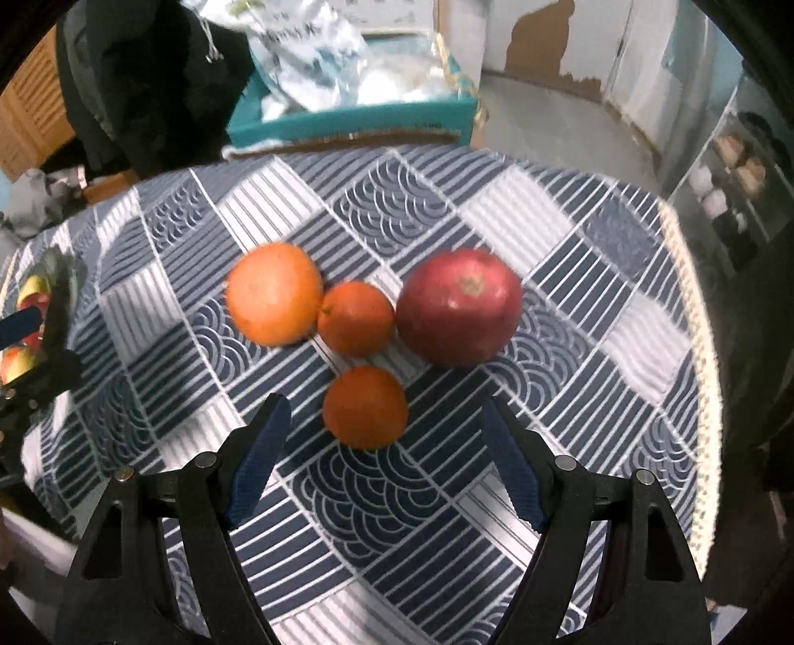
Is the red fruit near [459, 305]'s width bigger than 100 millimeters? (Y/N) N.
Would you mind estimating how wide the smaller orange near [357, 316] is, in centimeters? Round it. 4 centimeters.
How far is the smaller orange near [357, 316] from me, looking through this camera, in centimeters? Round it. 16 centimeters.
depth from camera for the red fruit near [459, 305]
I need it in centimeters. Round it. 15 centimeters.
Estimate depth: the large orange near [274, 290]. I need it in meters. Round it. 0.16 meters.
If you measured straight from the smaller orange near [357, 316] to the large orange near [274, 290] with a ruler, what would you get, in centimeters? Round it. 5 centimeters.
